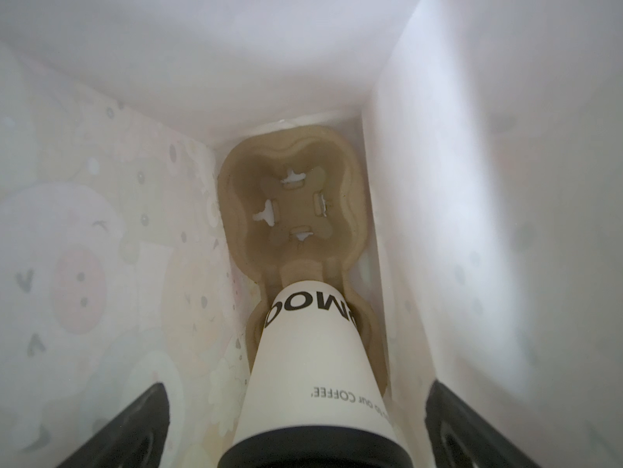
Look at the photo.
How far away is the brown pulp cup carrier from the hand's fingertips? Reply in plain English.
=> The fingertips are 12.3 cm from the brown pulp cup carrier.
